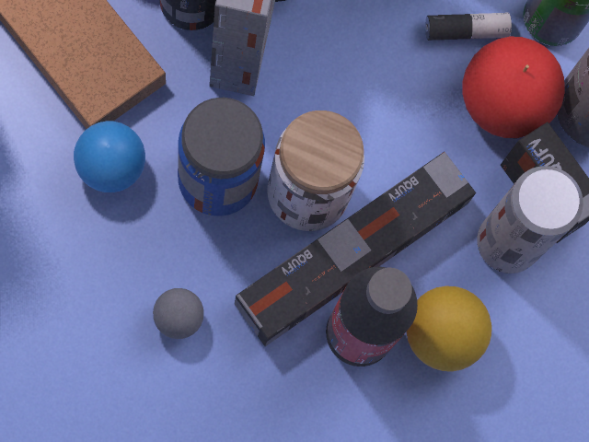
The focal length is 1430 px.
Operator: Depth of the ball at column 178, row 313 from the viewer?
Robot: Looks like 110.0 centimetres.
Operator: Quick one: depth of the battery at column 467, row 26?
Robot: 120.2 centimetres, roughly.
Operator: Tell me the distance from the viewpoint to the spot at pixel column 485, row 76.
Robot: It's 114.2 centimetres away.
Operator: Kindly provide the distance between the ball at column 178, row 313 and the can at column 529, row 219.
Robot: I'd say 27.6 centimetres.
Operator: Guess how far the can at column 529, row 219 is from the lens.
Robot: It's roughly 104.3 centimetres from the lens.
